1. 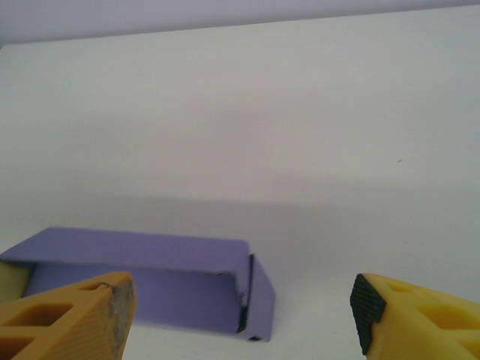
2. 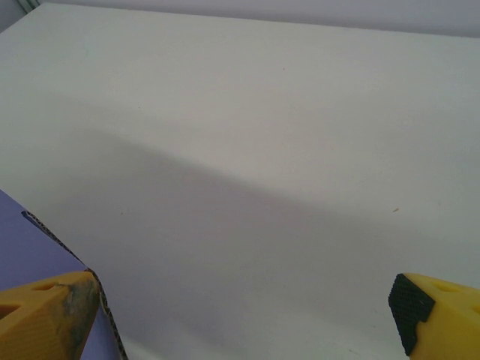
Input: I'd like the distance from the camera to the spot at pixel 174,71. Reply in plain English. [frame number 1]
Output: In camera coordinates, the spot at pixel 174,71 has a depth of 17.8 in.
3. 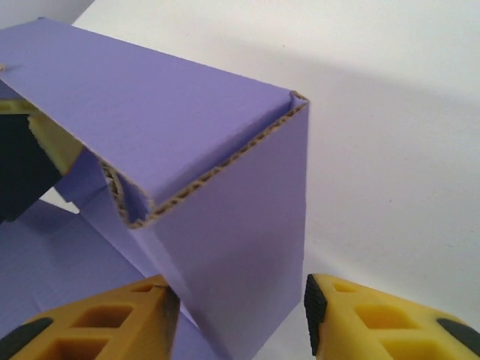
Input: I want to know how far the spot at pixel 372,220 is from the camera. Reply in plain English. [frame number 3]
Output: The camera sees the spot at pixel 372,220 at a depth of 8.3 in.
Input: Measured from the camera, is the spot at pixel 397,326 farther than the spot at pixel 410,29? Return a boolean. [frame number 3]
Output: False
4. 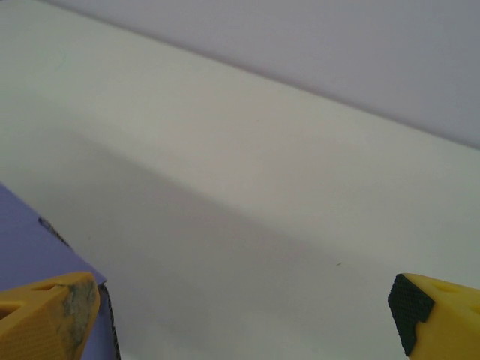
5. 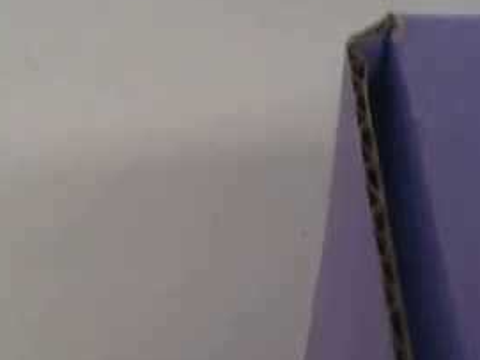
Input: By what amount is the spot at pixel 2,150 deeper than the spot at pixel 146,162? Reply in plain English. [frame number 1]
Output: The spot at pixel 2,150 is more remote from the camera than the spot at pixel 146,162 by 2.7 in.
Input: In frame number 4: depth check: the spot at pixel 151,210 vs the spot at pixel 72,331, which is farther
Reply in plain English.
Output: Looking at the spot at pixel 151,210 and the spot at pixel 72,331, the one further back is the spot at pixel 151,210.
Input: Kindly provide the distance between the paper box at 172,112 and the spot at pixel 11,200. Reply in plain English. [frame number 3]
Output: The segment joining the paper box at 172,112 and the spot at pixel 11,200 has a length of 5.8 in.
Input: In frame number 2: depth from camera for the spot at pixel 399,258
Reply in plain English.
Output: The estimated depth of the spot at pixel 399,258 from the camera is 9.1 in.
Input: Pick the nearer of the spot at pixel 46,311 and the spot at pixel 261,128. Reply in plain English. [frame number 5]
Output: Of the spot at pixel 46,311 and the spot at pixel 261,128, nearest the camera position is the spot at pixel 46,311.
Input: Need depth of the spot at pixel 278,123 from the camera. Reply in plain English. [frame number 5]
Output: Along the camera's viewing axis, the spot at pixel 278,123 is 7.8 in out.
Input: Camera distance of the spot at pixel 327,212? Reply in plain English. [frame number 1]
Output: The spot at pixel 327,212 lies at roughly 11.1 in from the camera.
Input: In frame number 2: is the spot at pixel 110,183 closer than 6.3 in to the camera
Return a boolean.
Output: False
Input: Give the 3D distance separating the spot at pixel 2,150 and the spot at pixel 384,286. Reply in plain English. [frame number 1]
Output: A string stretched from the spot at pixel 2,150 to the spot at pixel 384,286 would measure 20.9 in.
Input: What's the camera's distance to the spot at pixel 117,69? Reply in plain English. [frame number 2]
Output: The picture puts the spot at pixel 117,69 at a depth of 17.6 in.
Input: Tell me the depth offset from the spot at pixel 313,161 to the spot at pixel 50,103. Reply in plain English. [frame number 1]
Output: Along the optical axis, the spot at pixel 50,103 is offset behind the spot at pixel 313,161 by 6.2 in.
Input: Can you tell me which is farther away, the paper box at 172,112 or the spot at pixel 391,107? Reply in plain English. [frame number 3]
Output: In terms of distance to the camera, between the paper box at 172,112 and the spot at pixel 391,107 the larger belongs to the spot at pixel 391,107.
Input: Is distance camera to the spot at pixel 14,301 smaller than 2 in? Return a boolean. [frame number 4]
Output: False
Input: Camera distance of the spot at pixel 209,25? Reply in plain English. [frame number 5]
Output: The distance between the lens and the spot at pixel 209,25 is 8.9 in.
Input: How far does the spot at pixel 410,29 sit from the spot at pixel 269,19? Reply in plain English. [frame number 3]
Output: The 3D distance between the spot at pixel 269,19 and the spot at pixel 410,29 comes to 6.0 in.
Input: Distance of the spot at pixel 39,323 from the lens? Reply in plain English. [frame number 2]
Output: The picture puts the spot at pixel 39,323 at a depth of 2.8 in.
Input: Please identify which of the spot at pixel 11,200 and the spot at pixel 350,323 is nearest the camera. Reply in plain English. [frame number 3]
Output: When the spot at pixel 11,200 and the spot at pixel 350,323 are compared by distance to the camera, the closer is the spot at pixel 350,323.
